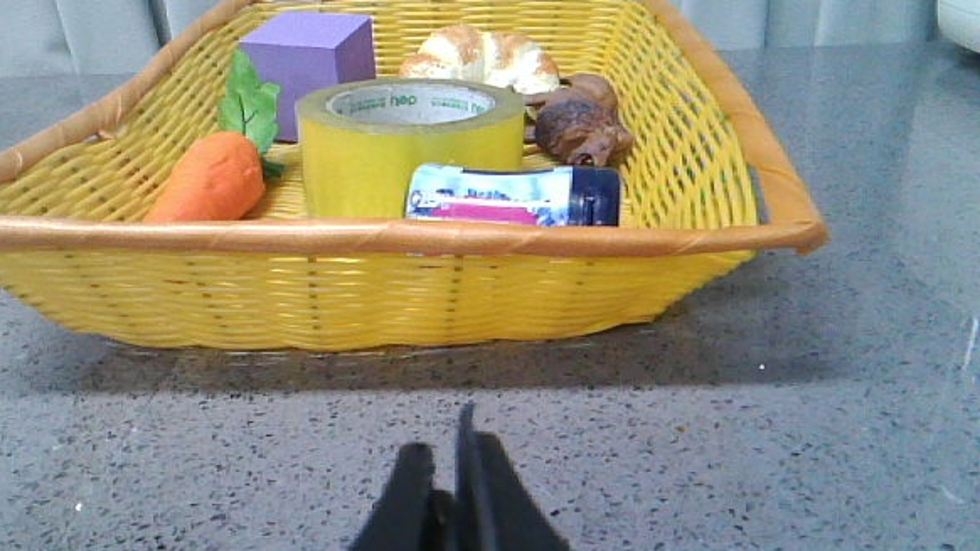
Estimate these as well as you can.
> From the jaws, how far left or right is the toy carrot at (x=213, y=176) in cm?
10.7 centimetres to the left
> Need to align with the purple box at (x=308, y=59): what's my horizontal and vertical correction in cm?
7.7 centimetres to the left and 2.1 centimetres up
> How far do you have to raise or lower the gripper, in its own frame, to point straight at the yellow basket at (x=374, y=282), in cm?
2.2 centimetres down
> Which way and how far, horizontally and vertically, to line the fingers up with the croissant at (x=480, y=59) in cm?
2.0 centimetres to the right and 1.9 centimetres up
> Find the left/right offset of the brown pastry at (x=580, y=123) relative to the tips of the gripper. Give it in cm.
7.0 centimetres to the right
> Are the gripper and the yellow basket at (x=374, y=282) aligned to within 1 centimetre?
no
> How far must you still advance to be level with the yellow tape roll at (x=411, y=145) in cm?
~25.4 centimetres
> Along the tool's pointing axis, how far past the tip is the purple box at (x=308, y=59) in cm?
~38.1 centimetres
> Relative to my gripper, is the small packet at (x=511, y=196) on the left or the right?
right
